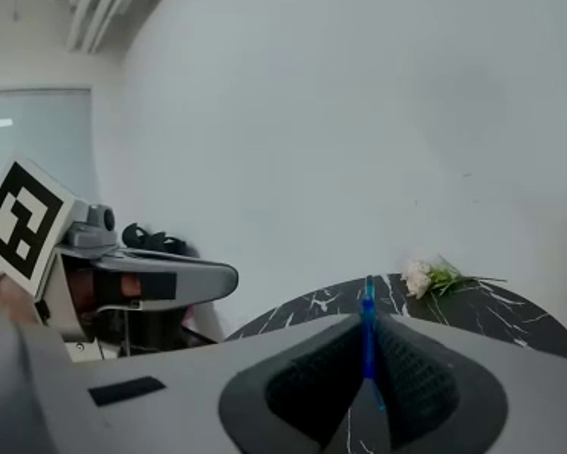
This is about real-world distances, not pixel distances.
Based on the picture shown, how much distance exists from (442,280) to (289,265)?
637 mm

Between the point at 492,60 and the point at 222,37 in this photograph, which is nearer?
the point at 492,60

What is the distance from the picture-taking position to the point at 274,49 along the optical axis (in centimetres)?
78.6

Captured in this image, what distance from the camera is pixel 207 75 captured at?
1.08m

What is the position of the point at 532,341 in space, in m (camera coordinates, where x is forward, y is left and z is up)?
(0.244, -0.424, -0.238)

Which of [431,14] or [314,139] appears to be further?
[314,139]

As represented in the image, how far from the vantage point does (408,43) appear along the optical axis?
47.9cm

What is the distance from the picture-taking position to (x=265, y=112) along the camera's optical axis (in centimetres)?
88.8

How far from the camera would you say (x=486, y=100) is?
1.280ft

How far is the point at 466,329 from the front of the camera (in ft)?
1.20

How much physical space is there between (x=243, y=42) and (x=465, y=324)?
1.28m

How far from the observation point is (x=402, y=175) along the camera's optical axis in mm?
611

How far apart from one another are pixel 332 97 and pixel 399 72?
0.24m

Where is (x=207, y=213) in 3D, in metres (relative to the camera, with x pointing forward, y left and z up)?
(1.333, 0.421, 0.070)

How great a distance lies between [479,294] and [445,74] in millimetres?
620

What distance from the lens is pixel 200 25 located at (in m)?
1.05

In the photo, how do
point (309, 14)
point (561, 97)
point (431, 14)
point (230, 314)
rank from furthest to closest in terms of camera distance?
point (230, 314)
point (309, 14)
point (431, 14)
point (561, 97)

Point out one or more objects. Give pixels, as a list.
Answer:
- thin blue star stick (367, 317)
